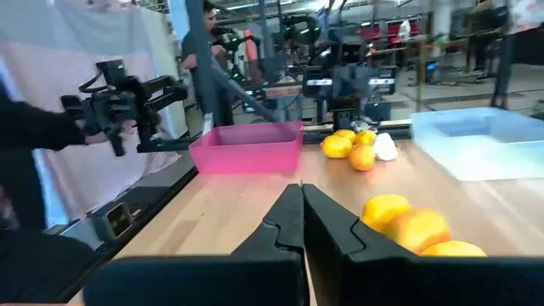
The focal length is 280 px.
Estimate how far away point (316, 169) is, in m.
0.57
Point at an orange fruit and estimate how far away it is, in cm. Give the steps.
Pixel: (418, 229)
Endpoints: (408, 211), (425, 248)
Size in the image = sqrt((425 - 408)**2 + (248 - 211)**2) = 41 px
Physical size ~ 4.1 cm
Depth = focal length * physical size / size in the image = 280 * 4.1 / 41 = 28.0 cm
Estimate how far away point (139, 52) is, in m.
2.28
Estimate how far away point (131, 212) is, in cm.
47.2
